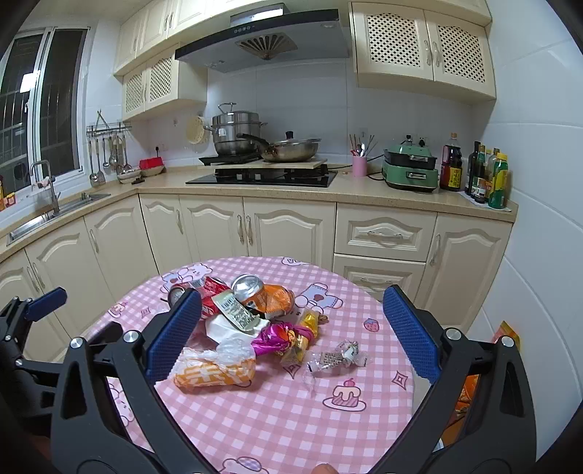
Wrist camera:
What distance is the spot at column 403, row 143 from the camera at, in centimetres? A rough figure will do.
112 centimetres from the camera.

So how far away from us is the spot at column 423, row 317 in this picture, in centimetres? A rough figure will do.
I'd estimate 8 centimetres.

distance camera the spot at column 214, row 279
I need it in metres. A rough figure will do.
Roughly 0.36 metres.

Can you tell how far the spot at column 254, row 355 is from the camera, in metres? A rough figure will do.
I'd estimate 0.24 metres.

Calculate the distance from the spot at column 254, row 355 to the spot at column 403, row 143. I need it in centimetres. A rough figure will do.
About 127 centimetres.

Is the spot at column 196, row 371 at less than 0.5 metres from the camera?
yes

